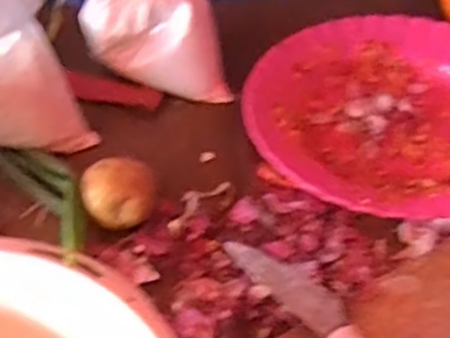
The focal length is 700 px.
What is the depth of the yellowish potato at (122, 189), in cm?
46.7
